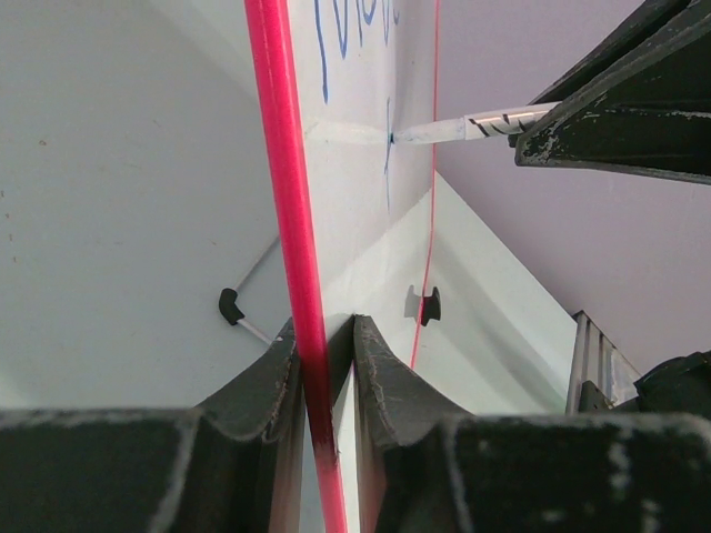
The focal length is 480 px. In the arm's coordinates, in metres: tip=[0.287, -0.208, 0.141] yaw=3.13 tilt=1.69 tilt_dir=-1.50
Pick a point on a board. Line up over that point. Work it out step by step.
Board: at (342, 52)
Going straight down, the gripper lands at: (332, 328)
Offset right in the image ≈ -0.042 m (measured parallel to the ground, though from here the point appears right of the landing spot)
Offset up in the image ≈ 0.018 m
Image right, in the arm's axes = (cos(yaw), sin(yaw)) = (cos(3.13), sin(3.13)) = (-1.000, 0.012)
Image up, in the arm's axes = (-sin(yaw), cos(yaw)) = (-0.012, -1.000)
Move = offset right * image right + offset up * image up = -0.042 * (-1.000, 0.012) + 0.018 * (-0.012, -1.000) = (0.042, -0.019) m
Target = tip + move = (0.287, -0.208) + (0.042, -0.019) = (0.329, -0.227) m
Length of the move = sqrt(0.042^2 + (-0.019)^2) = 0.046 m
Lined up before moving (within 0.02 m)? 0.046 >= 0.02, so no
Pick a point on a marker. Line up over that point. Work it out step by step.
Marker: at (506, 121)
Going straight down, the gripper lands at: (332, 328)
Offset right in the image ≈ 0.038 m
Offset up in the image ≈ 0.080 m
Image right, in the arm's axes = (cos(yaw), sin(yaw)) = (cos(3.13), sin(3.13)) = (-1.000, 0.012)
Image up, in the arm's axes = (-sin(yaw), cos(yaw)) = (-0.012, -1.000)
Move = offset right * image right + offset up * image up = 0.038 * (-1.000, 0.012) + 0.080 * (-0.012, -1.000) = (-0.039, -0.080) m
Target = tip + move = (0.287, -0.208) + (-0.039, -0.080) = (0.248, -0.288) m
Length of the move = sqrt((-0.039)^2 + (-0.080)^2) = 0.089 m
Lined up before moving (within 0.02 m)? 0.089 >= 0.02, so no
